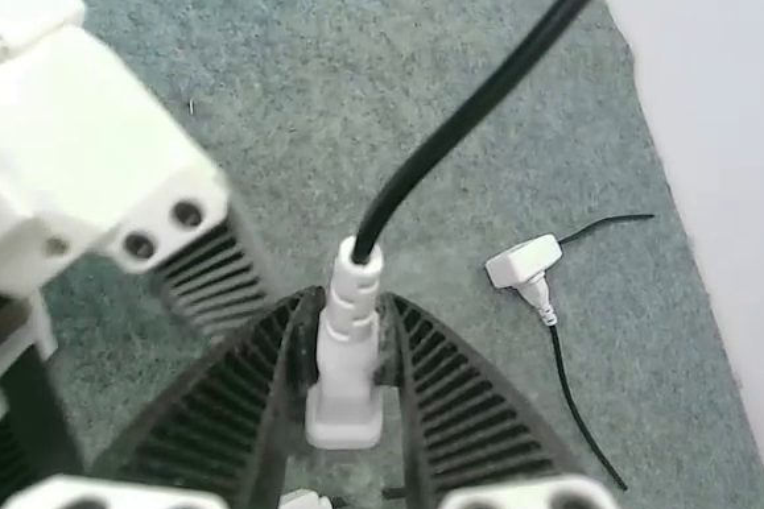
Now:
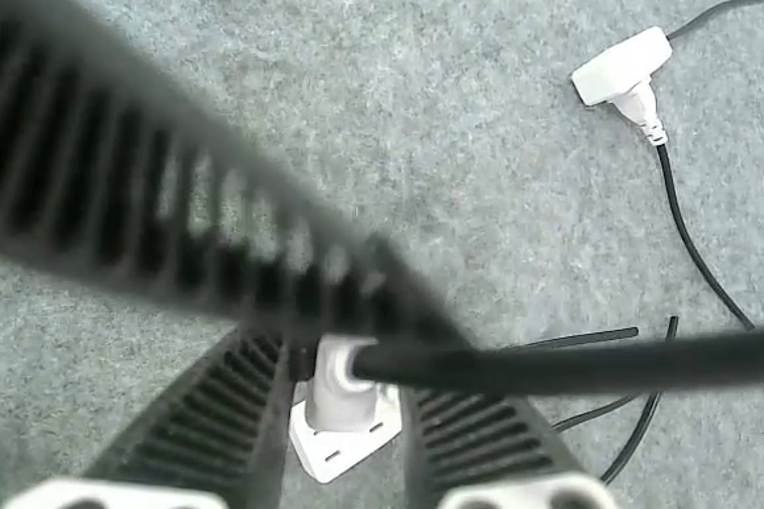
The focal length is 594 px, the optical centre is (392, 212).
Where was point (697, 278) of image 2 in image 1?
[580, 440]
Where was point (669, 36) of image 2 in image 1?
[562, 241]
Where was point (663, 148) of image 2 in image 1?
[554, 328]
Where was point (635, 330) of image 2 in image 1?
hidden
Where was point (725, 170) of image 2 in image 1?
[605, 350]
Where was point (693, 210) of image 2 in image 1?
[579, 381]
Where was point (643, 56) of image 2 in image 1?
[538, 255]
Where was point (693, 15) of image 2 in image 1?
[583, 225]
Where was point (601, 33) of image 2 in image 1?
[510, 233]
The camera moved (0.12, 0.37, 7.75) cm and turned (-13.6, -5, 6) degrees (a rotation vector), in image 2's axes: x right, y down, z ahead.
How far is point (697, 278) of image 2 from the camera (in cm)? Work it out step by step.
Same point in image 1: (580, 440)
Lens distortion: small
Corrected for the turn = (580, 440) rotated by (13.6, 5, -6) degrees = (642, 271)
Shift in x = 642 − 697 = -55 px
Pixels from centre = 642 − 392 = 250 px
Depth = (focal length × move right − pixels from centre × move ahead) / shift = (594 × 0.12 − 250 × 7.75) / (-55) = (71.28 − 1937.5) / (-55) = -1866.22 / (-55) = 33.9 cm
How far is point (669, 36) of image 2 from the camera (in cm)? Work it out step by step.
Same point in image 1: (562, 241)
Lens distortion: small
Corrected for the turn = (562, 241) rotated by (13.6, 5, -6) degrees = (619, 76)
Shift in x = 619 − 669 = -50 px
Pixels from centre = 619 − 392 = 227 px
Depth = (focal length × move right − pixels from centre × move ahead) / shift = (594 × 0.12 − 227 × 7.75) / (-50) = (71.28 − 1759.25) / (-50) = -1687.97 / (-50) = 33.8 cm
